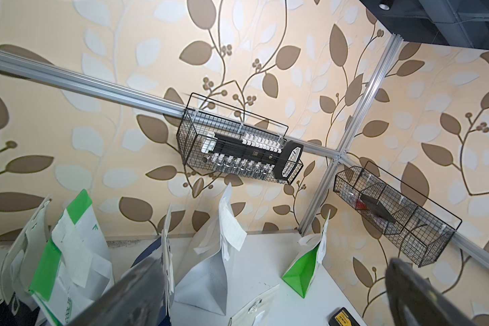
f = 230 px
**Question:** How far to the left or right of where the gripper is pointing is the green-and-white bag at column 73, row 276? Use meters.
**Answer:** left by 0.316 m

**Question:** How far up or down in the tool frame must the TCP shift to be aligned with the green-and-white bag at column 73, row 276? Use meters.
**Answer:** down by 0.250 m

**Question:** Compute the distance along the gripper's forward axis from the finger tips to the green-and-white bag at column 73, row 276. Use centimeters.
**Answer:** 16.6 cm

